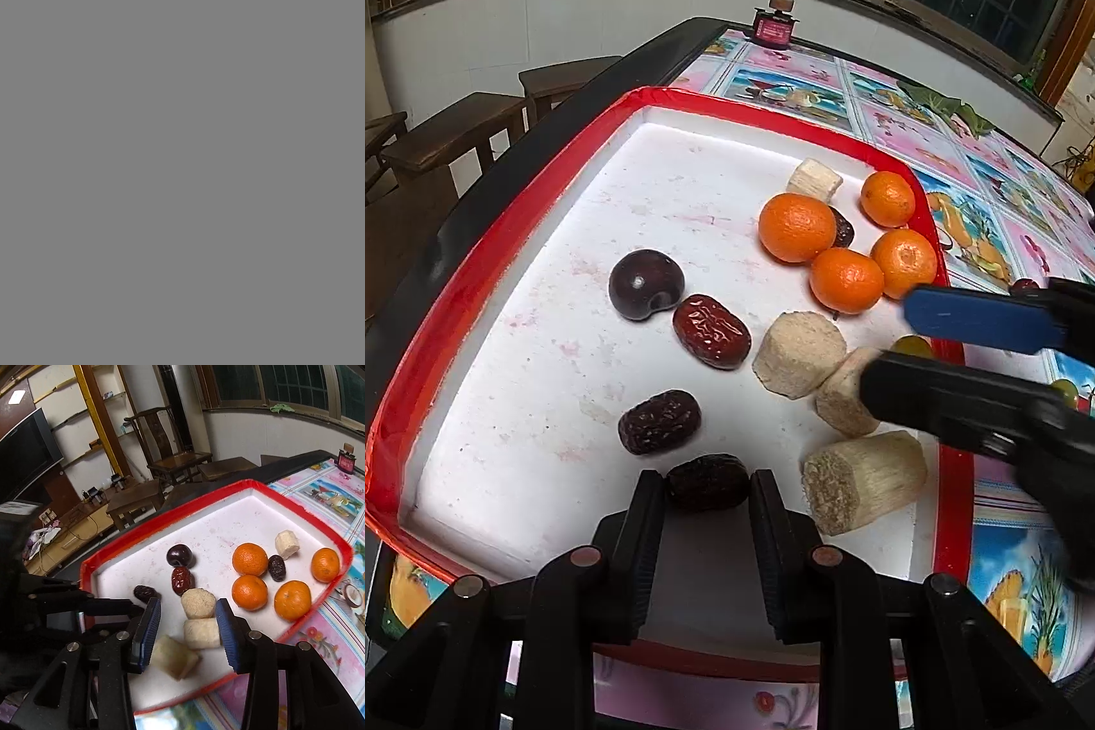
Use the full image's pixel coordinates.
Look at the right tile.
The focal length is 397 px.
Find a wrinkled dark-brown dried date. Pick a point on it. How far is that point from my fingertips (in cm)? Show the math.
Where the fingertips would meet: pixel (705, 483), depth ~ 13.1 cm
Wrinkled dark-brown dried date: pixel (706, 482), depth ~ 11.7 cm
Ahead = object depth - fingertip depth = 11.7 - 13.1 = -1.4 cm
Right of the fingertips ~ 0.0 cm
Down from the fingertips ~ -0.4 cm
Total distance = sqrt(ahead**2 + right**2 + down**2) = sqrt((-1.4)**2 + 0.0**2 + (-0.4)**2) = 1.5 cm
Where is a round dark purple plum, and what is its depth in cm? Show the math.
Position in the image: (645, 285)
Edge pixels: (610, 299), (679, 267)
Apparent size = sqrt((679 - 610)**2 + (299 - 267)**2) = 76 px
True size ~ 3.0 cm
Distance from the camera = focal length * true size / apparent size = 397 * 3.0 / 76 = 15.7 cm
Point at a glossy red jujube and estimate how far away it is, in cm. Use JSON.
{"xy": [712, 331], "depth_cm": 14.1}
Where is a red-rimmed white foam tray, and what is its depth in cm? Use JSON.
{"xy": [565, 215], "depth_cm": 18.4}
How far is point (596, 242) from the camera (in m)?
0.18
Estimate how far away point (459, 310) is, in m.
0.13
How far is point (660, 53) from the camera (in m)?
0.34
